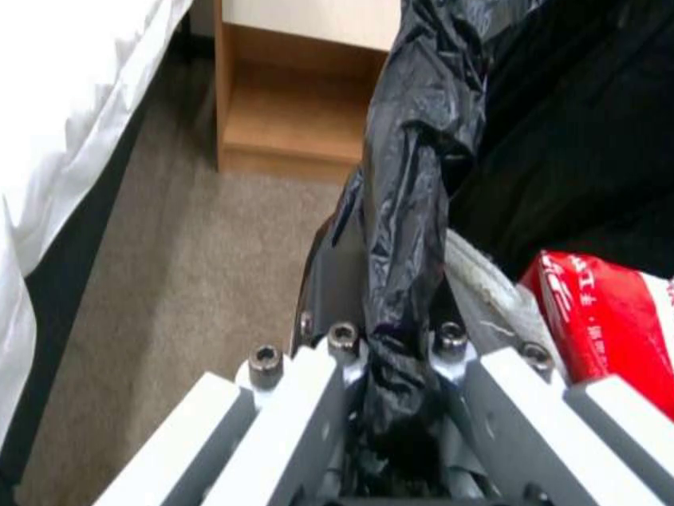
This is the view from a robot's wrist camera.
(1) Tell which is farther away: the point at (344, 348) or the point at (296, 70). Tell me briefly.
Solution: The point at (296, 70) is the farther one.
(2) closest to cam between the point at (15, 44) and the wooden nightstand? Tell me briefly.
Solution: The point at (15, 44), it seems.
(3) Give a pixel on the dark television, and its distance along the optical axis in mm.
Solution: I can't see the dark television here.
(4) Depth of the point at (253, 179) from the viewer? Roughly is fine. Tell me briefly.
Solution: Estimated at 900 mm.
